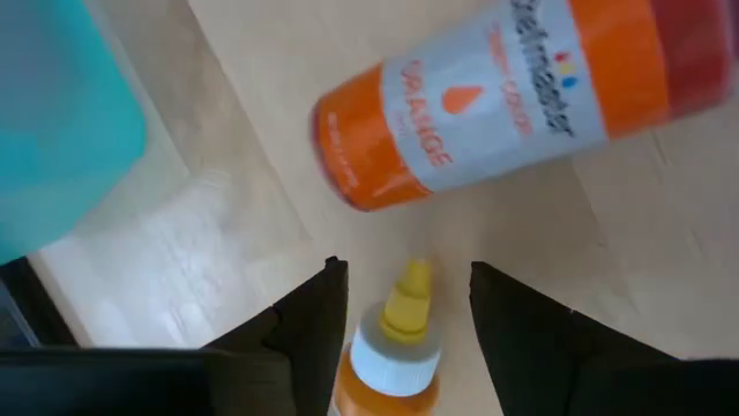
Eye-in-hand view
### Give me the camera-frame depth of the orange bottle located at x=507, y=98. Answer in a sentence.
In this image, the depth of the orange bottle located at x=507, y=98 is roughly 2.6 inches.

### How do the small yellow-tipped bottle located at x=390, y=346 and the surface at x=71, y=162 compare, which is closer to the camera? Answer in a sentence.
In this photo, of the small yellow-tipped bottle located at x=390, y=346 and the surface at x=71, y=162, the one closer to the camera is the small yellow-tipped bottle located at x=390, y=346.

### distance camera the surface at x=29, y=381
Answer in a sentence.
Looking through the camera, the surface at x=29, y=381 is about 1.4 inches away.

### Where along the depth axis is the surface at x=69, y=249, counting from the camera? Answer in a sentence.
From where the picture was taken, the surface at x=69, y=249 is about 10.1 inches away.

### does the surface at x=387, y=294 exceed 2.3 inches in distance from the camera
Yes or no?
yes

